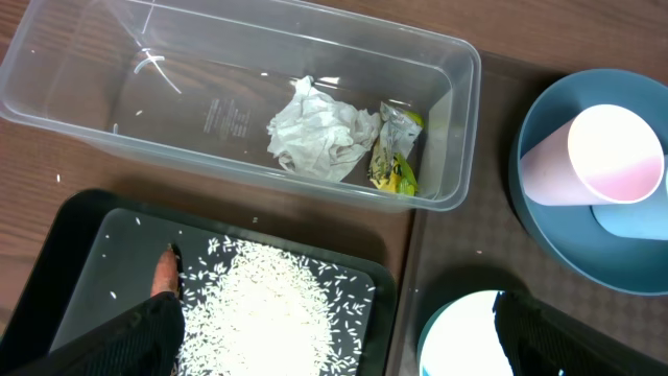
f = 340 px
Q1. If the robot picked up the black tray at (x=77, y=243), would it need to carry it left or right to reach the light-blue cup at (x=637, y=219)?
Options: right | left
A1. right

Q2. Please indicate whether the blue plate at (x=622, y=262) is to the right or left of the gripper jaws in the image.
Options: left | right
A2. right

